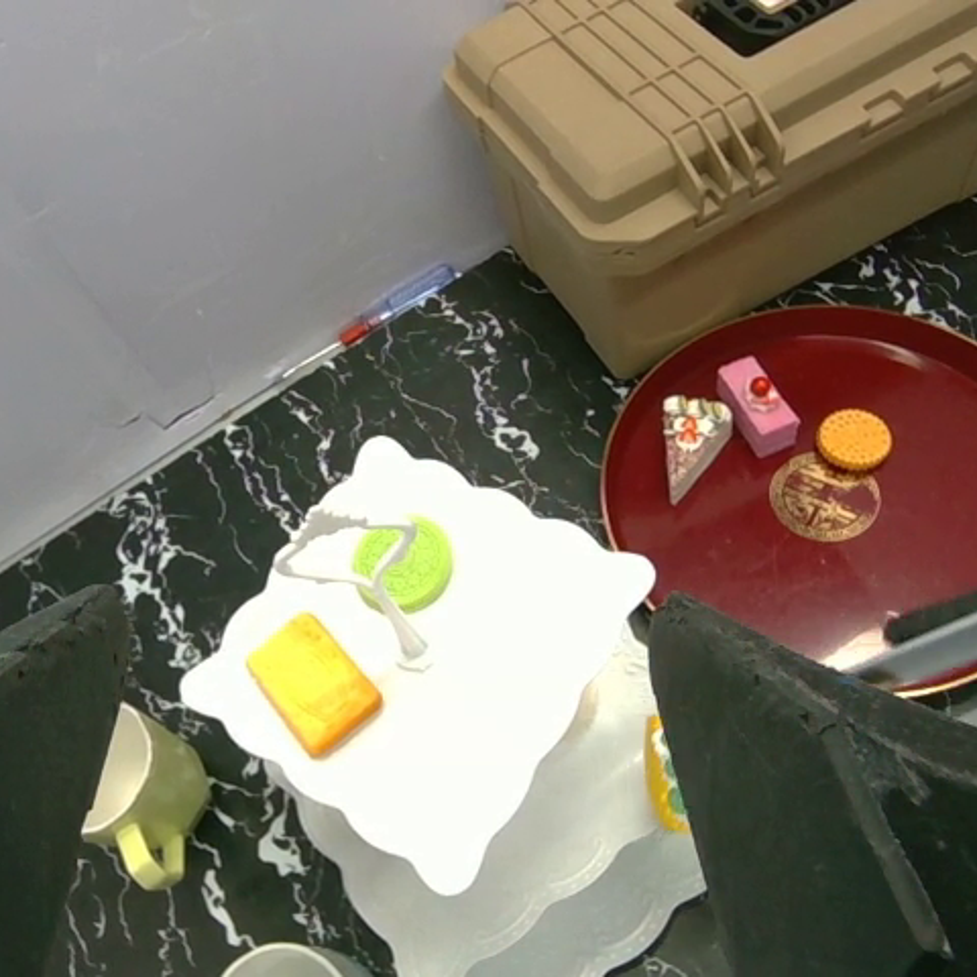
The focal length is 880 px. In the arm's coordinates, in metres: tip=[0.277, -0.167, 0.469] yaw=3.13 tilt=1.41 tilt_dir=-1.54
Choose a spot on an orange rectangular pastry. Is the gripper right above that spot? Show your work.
Orange rectangular pastry: pixel (316, 686)
Where the gripper would land: (518, 813)
Offset right in the image ≈ -0.079 m
Offset up in the image ≈ 0.053 m
Image right, in the arm's axes = (cos(yaw), sin(yaw)) = (cos(3.13), sin(3.13)) = (-1.000, 0.012)
Image up, in the arm's axes = (-sin(yaw), cos(yaw)) = (-0.012, -1.000)
Move = offset right · image right + offset up · image up = -0.079 · (-1.000, 0.012) + 0.053 · (-0.012, -1.000) = (0.078, -0.054) m
New position = tip + move = (0.277, -0.167) + (0.078, -0.054) = (0.355, -0.221) m
Length of the move = √(0.078² + (-0.054)²) = 0.095 m
Lined up (within 0.02 m)? 0.095 ≥ 0.02, so no
